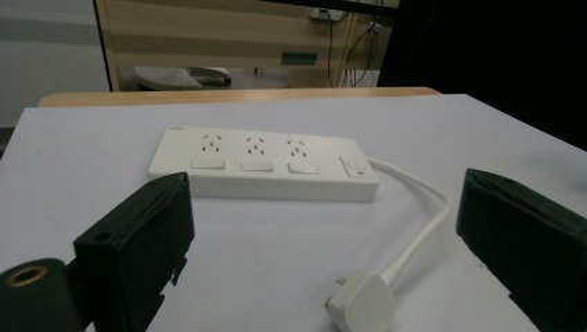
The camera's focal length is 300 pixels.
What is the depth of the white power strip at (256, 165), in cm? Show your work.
Real size ≈ 21.0 cm
Edges: (153, 158), (374, 174)
Size in pixels = √((374 - 153)² + (174 - 158)²) = 222 px
Depth = focal length · real size / size in pixels = 300 · 21.0 / 222 = 28.4 cm
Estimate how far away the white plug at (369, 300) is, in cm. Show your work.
Real size ≈ 4.3 cm
Edges: (328, 300), (395, 300)
Size in pixels = 395 - 328 = 67 px
Depth = focal length · real size / size in pixels = 300 · 4.3 / 67 = 19.3 cm
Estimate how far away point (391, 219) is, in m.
0.290
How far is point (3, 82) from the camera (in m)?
1.082
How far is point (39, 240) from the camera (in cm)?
20.9
